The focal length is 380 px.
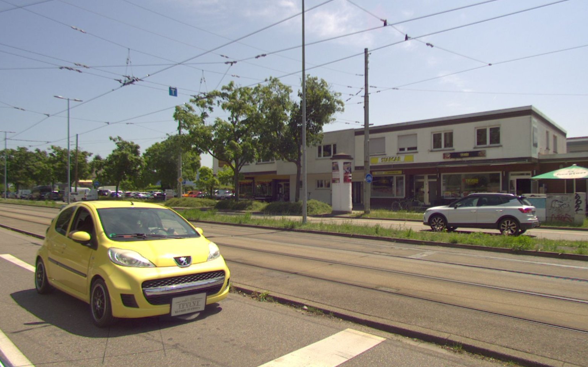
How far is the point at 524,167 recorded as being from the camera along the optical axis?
26.1 metres

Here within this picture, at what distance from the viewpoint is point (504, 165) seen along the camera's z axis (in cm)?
2702

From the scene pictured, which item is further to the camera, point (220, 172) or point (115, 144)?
point (115, 144)

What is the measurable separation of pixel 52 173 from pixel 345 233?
68676 mm

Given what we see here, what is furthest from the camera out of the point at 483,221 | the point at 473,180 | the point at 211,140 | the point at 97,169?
the point at 97,169

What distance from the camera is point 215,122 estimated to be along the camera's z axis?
31445 mm

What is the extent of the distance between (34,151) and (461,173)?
3373 inches

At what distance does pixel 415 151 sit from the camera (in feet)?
98.1

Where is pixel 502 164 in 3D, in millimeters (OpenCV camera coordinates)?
(14061, -1272, 25117)

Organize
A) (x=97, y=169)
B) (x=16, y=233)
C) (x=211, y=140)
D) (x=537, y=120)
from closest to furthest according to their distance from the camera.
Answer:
(x=16, y=233)
(x=537, y=120)
(x=211, y=140)
(x=97, y=169)

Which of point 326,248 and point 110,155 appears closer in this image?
point 326,248

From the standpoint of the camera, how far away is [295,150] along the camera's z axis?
2869 cm

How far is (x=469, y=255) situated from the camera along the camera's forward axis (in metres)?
9.33

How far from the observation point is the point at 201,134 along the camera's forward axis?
1323 inches

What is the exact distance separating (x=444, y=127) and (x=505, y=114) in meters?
4.19

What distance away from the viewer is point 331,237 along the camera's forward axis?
12917mm

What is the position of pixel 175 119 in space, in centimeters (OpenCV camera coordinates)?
(-1097, -579, 3574)

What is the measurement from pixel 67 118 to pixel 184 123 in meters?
11.4

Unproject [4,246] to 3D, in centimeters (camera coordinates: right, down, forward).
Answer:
(-875, 185, 1188)

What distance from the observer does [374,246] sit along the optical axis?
1096 centimetres

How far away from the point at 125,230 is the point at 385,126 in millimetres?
27897

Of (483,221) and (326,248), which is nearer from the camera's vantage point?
(326,248)

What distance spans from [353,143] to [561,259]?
85.1 ft
